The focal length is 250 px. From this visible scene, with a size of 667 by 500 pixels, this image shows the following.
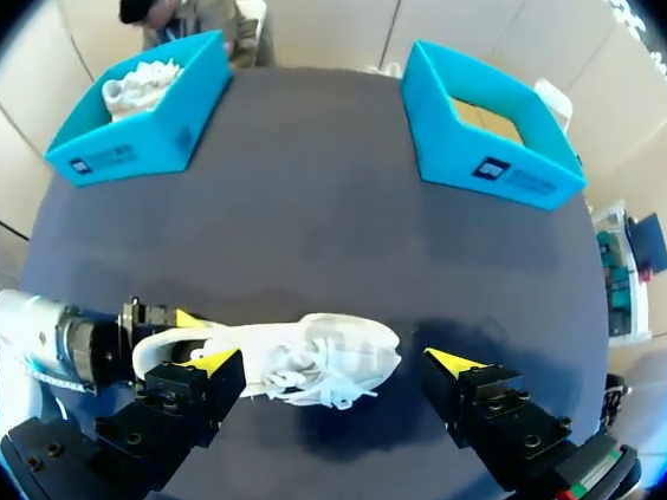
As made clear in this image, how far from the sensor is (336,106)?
0.44 meters

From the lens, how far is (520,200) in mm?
407

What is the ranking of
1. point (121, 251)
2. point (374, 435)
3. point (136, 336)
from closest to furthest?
point (136, 336) < point (374, 435) < point (121, 251)

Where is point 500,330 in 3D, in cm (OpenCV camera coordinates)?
(27.4, 12.8, 32.5)

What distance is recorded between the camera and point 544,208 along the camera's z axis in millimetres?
418

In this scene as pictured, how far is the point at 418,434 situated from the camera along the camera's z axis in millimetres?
266

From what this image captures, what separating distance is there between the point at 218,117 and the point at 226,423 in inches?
20.78

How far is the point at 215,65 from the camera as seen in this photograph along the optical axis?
36.7 centimetres

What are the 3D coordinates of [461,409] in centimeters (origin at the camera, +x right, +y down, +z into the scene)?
(4.6, 5.6, 6.7)

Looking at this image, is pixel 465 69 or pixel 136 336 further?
pixel 465 69

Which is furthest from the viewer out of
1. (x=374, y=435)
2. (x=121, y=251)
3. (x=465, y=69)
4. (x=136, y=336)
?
(x=465, y=69)

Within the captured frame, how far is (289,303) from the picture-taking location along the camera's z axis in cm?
31.2

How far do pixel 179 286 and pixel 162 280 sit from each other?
0.03 metres

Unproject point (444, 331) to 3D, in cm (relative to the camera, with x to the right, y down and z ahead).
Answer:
(15.8, 11.5, 31.8)

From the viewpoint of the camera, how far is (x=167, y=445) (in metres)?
0.04

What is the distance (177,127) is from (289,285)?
0.31 meters

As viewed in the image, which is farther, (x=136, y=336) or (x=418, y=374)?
(x=418, y=374)

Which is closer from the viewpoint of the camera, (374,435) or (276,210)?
(374,435)

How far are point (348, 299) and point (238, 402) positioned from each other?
0.666 ft

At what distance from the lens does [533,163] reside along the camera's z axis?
0.975 feet

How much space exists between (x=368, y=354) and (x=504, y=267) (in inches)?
11.81

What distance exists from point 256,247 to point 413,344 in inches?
9.96

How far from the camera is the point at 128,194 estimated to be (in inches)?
13.41
